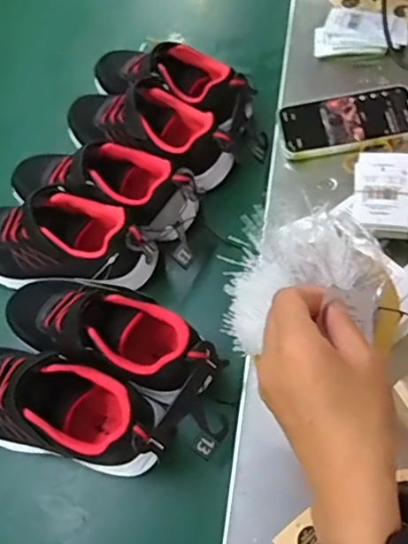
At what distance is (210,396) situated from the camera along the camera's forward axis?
453 mm

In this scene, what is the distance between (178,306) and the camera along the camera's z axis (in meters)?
0.577

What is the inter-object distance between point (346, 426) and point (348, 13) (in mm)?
574

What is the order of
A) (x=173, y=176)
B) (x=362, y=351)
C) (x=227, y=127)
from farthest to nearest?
(x=227, y=127)
(x=173, y=176)
(x=362, y=351)

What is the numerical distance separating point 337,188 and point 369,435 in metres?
0.349

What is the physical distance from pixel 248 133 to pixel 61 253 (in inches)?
9.60

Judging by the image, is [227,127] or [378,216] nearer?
[378,216]

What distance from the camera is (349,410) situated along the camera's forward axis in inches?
10.15

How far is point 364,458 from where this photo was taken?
0.250m

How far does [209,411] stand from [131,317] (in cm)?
11.0

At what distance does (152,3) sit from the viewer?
85.8cm

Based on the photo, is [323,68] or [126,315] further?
[323,68]

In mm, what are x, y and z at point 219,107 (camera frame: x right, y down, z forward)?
(17, -180, 598)

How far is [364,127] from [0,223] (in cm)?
39.4

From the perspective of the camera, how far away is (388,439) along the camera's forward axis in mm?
255

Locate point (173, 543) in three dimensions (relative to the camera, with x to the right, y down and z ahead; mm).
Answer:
(-27, 239, 459)

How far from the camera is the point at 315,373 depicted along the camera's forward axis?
0.264 meters

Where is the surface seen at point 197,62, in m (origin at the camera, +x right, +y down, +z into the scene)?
(-0.007, -0.246, 0.644)

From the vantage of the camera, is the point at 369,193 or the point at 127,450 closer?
the point at 127,450

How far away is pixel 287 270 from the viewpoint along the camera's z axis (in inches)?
13.70

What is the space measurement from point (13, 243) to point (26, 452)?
205 millimetres

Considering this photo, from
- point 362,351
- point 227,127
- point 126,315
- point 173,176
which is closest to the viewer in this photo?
point 362,351

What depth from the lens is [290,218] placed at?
0.541m
